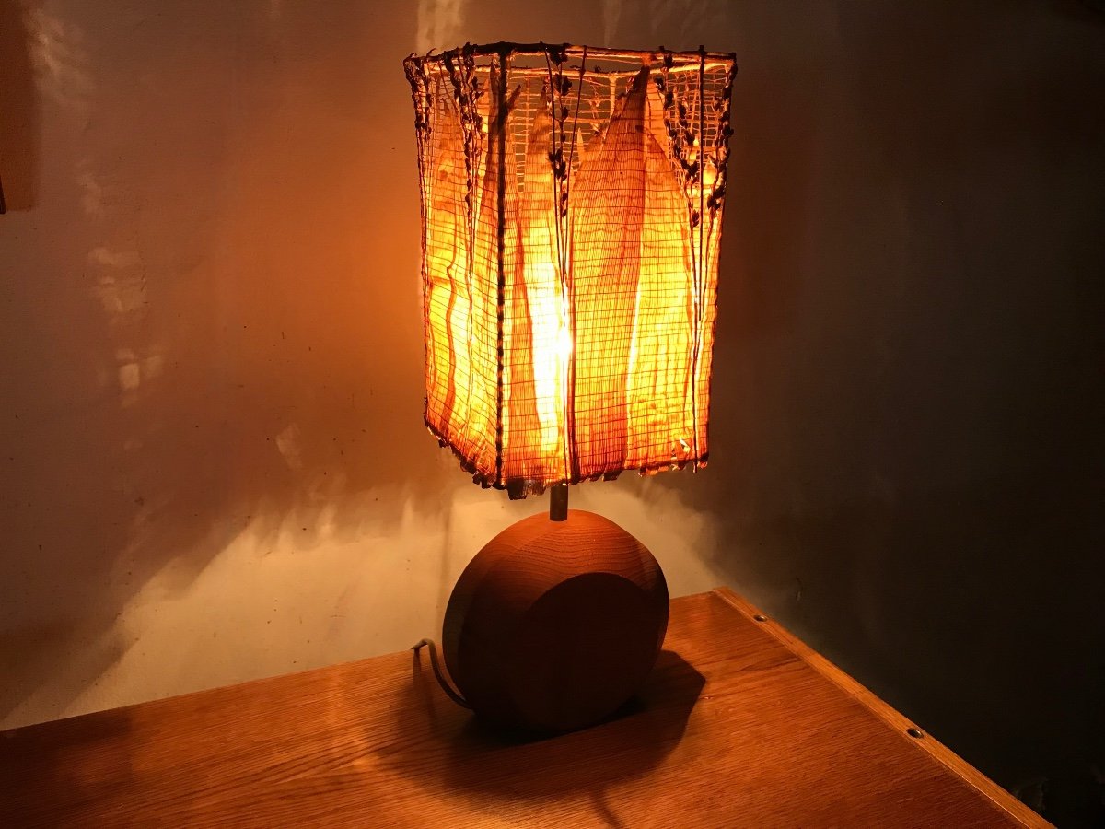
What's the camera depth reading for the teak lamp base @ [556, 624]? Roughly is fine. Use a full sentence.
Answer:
The z-distance from the camera to the teak lamp base @ [556, 624] is 91 centimeters.
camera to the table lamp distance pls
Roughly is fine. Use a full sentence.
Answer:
The estimated depth of the table lamp from the camera is 85 centimeters.
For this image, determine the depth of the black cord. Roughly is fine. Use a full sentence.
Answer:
The distance between the lens and the black cord is 98 centimeters.
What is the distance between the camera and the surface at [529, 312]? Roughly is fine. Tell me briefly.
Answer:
The surface at [529, 312] is at a depth of 84 centimeters.
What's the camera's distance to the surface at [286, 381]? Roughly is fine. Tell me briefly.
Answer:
The camera depth at the surface at [286, 381] is 102 centimeters.
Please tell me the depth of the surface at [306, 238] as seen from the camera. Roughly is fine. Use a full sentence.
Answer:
The camera sees the surface at [306, 238] at a depth of 100 centimeters.
